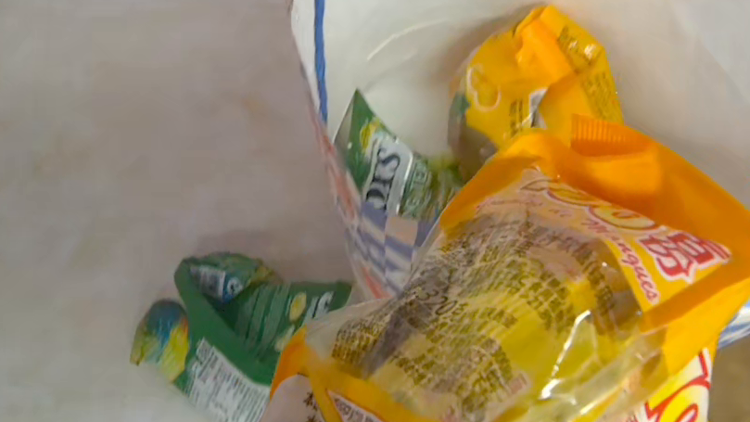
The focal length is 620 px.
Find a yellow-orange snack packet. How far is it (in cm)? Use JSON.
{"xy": [533, 79], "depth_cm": 43.7}
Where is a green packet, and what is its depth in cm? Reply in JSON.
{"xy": [212, 338], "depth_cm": 41.1}
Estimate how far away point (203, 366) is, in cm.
41.7
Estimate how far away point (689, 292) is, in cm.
12.3
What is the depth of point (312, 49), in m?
0.275
